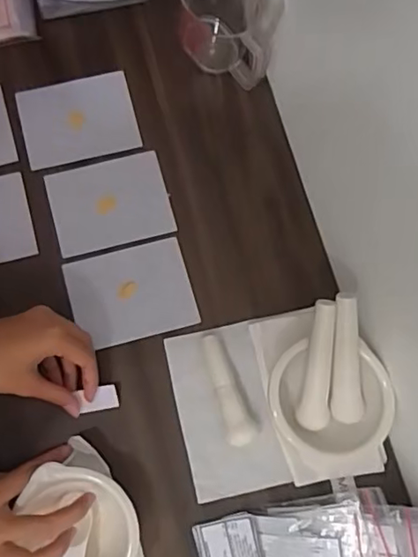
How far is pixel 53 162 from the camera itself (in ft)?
1.732

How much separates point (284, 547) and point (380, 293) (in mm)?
231

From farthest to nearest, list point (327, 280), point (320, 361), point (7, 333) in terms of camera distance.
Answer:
1. point (327, 280)
2. point (320, 361)
3. point (7, 333)

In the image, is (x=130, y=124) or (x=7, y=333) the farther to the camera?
(x=130, y=124)

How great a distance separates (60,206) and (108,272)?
80 millimetres

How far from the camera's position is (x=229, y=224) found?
55.0 centimetres

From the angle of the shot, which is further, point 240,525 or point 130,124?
point 130,124

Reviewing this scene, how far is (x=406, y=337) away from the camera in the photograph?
536 mm

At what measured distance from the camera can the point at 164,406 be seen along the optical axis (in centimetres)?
50.0

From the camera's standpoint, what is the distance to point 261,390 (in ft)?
1.712

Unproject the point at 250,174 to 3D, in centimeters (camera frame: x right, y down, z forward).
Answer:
(3.9, -10.3, 55.9)

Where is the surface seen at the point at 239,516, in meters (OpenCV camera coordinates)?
(0.023, 0.197, 0.484)

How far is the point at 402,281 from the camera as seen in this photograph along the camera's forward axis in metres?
0.520

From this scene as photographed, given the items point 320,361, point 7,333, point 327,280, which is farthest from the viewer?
point 327,280

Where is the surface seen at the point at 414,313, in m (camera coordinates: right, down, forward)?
(0.179, 0.030, 0.528)

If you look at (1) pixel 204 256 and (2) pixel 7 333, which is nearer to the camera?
(2) pixel 7 333

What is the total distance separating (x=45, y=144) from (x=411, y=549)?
0.459 metres

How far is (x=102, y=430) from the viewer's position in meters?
0.491

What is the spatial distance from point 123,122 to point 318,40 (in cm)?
20.2

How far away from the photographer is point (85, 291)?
20.15 inches

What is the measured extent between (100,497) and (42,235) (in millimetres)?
237

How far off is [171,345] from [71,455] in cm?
12.6

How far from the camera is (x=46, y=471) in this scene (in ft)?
1.436
